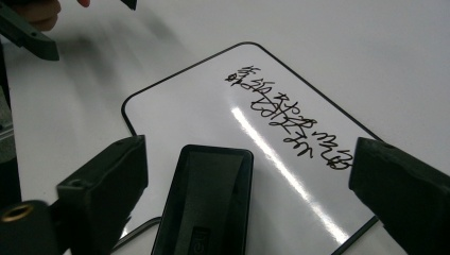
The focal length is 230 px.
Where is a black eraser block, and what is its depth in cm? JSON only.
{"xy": [210, 202], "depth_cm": 13.4}
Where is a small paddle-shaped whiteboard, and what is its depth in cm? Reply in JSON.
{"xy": [212, 105], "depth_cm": 21.3}
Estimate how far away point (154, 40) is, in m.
0.28
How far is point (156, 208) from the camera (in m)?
0.16
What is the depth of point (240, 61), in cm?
24.5
